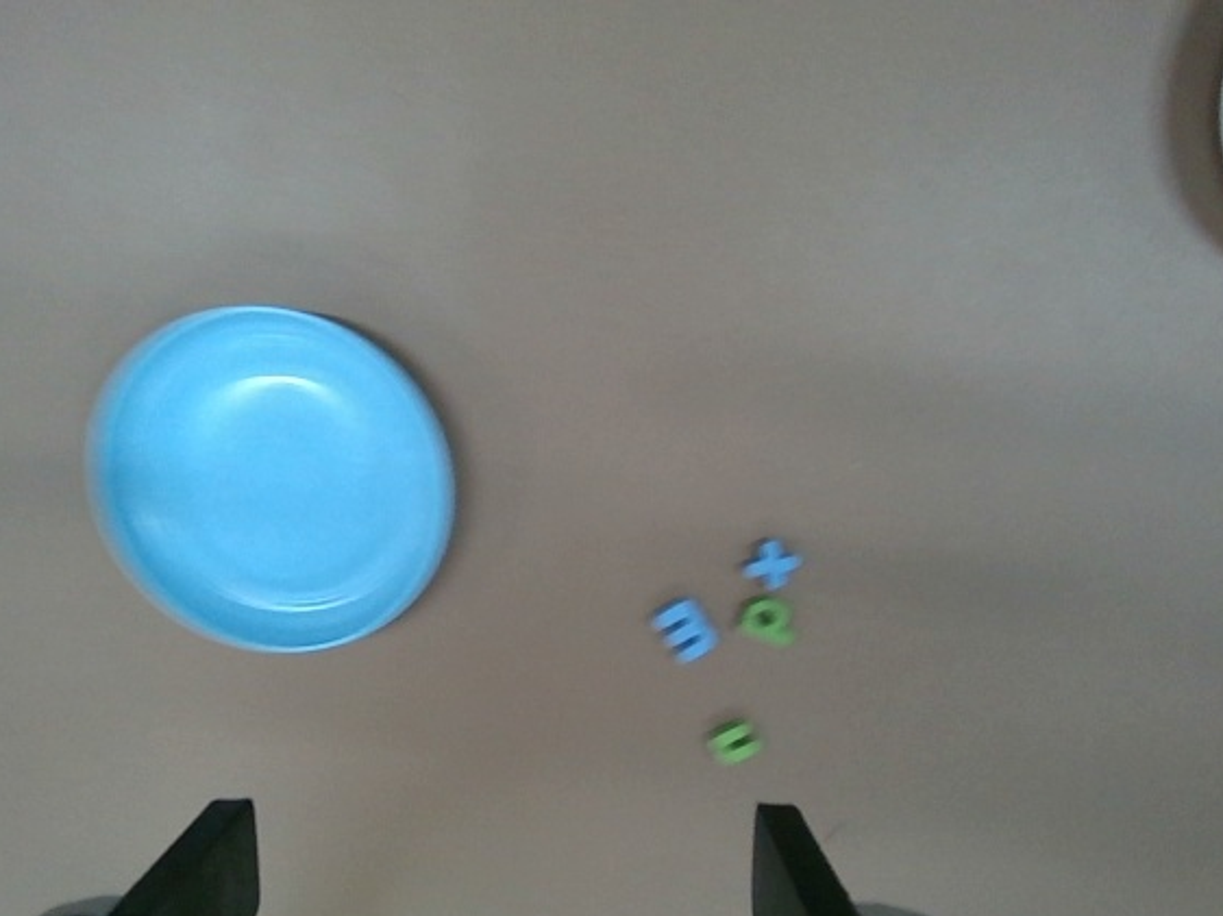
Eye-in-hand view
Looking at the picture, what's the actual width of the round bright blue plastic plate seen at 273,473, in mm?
approximately 203mm
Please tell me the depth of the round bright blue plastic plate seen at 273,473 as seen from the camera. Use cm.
approximately 49.2cm
